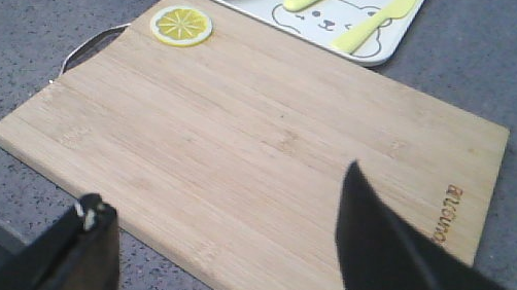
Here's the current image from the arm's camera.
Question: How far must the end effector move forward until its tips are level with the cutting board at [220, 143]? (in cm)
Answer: 24.3 centimeters

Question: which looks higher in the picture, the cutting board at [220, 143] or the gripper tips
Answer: the cutting board at [220, 143]

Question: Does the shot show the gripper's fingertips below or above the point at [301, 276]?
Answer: above

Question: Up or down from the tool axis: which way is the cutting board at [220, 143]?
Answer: down

